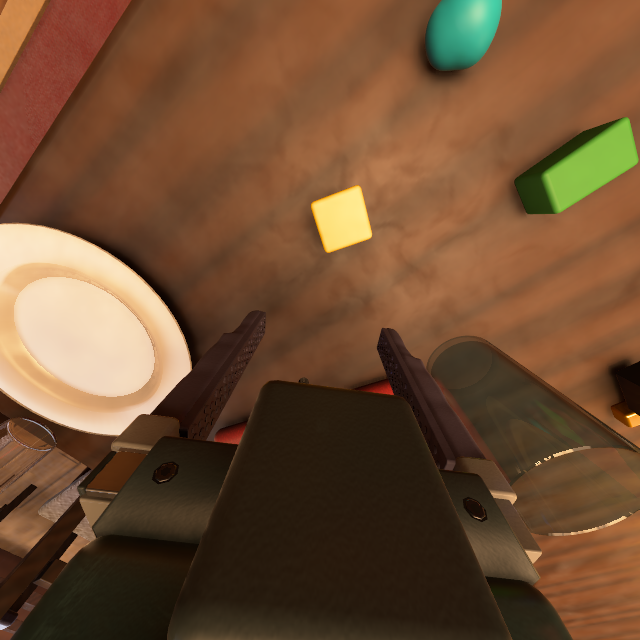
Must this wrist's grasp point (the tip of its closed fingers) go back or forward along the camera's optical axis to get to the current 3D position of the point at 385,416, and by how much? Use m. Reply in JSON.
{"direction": "back", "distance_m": 0.125}

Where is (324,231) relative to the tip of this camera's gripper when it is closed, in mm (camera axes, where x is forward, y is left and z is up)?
(-11, -1, 66)

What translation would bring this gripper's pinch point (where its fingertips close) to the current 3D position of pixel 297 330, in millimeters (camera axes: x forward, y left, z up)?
(57, 23, -3)

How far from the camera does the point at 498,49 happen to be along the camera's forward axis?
0.476 ft

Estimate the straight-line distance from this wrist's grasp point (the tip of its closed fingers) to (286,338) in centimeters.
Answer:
7.0

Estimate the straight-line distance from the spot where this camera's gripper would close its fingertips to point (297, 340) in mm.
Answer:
67

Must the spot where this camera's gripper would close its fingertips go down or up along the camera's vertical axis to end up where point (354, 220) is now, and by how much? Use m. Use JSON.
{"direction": "up", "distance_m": 0.072}

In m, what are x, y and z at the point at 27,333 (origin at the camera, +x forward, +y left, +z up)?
(0.232, 0.286, -0.013)

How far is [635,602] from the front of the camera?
40.5cm

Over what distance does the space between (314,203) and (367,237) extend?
0.04 meters

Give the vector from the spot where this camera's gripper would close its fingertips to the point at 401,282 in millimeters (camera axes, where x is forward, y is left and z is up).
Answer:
(35, -68, 39)

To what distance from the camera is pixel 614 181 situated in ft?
0.56

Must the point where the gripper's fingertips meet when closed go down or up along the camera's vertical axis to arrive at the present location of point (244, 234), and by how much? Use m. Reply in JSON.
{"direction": "up", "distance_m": 0.077}

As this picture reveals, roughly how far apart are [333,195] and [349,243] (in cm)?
3.1

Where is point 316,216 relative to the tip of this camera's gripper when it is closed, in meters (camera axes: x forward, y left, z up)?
(-0.014, 0.004, 0.075)

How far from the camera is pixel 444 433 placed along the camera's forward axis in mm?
84

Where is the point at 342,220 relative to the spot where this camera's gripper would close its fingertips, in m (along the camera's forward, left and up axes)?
(-0.014, -0.013, 0.072)

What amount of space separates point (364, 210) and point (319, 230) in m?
0.03

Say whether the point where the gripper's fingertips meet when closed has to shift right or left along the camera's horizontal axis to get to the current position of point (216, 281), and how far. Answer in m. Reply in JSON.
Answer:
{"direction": "left", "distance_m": 0.093}

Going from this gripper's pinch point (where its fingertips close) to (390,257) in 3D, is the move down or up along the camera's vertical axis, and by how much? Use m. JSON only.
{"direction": "up", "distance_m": 0.059}
